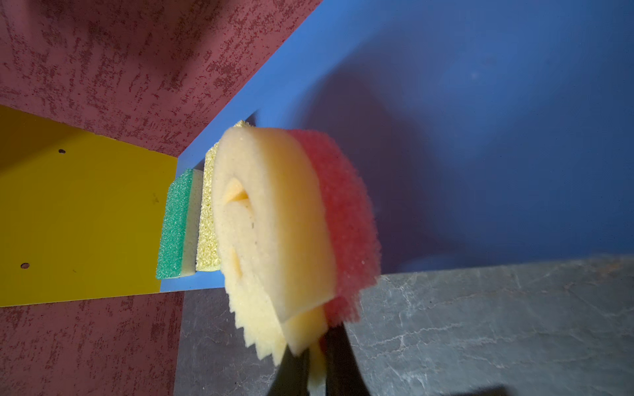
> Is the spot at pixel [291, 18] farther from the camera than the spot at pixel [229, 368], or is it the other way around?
the spot at pixel [229, 368]
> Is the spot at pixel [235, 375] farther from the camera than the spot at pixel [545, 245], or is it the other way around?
the spot at pixel [235, 375]
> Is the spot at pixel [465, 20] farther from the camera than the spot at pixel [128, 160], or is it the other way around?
the spot at pixel [128, 160]
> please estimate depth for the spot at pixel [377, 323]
243 millimetres
